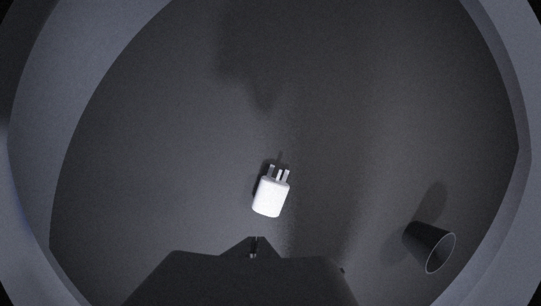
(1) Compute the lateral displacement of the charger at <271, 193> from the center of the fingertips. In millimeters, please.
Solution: Maybe 12 mm to the right.
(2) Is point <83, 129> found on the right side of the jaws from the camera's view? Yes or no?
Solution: No
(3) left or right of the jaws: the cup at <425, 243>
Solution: Right, that's it.
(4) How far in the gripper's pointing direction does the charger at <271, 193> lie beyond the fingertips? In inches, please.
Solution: Still 3.9 in.
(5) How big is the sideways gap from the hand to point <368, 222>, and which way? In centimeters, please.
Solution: My estimate is 18.1 cm to the right.
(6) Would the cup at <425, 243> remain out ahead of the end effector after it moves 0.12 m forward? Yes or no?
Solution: No
